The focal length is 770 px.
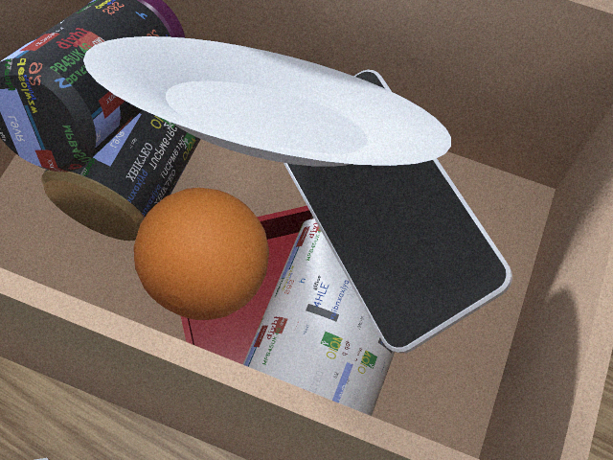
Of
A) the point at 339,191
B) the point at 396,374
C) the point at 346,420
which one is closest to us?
the point at 346,420

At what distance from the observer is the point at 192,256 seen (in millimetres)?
399

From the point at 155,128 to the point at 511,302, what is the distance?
0.254 m

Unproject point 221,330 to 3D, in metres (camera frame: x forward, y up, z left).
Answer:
(0.483, -0.063, 0.053)

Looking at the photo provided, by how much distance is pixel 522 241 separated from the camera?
52.1 cm

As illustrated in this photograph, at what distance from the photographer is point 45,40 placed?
37.9 cm

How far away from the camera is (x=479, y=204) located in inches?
20.96

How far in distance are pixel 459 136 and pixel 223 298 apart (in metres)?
0.216

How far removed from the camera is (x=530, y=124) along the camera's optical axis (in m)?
0.491

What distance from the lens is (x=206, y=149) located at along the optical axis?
1.786ft

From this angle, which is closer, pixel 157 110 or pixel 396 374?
pixel 157 110

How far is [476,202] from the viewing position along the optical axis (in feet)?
1.748

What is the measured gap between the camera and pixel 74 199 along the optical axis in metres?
0.472

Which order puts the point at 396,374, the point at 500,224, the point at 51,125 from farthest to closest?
the point at 500,224 → the point at 396,374 → the point at 51,125

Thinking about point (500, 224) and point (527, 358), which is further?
point (500, 224)

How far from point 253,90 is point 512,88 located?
168 millimetres

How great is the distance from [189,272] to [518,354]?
201mm

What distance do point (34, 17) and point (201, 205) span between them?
19.5cm

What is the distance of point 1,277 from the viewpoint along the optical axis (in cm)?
31.9

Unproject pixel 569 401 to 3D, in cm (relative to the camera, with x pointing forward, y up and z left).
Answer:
(31.1, -6.9, -10.7)

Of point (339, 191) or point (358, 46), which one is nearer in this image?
point (339, 191)

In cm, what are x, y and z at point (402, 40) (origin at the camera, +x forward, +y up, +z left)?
(46.9, 11.6, -5.9)

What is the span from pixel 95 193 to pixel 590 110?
299mm
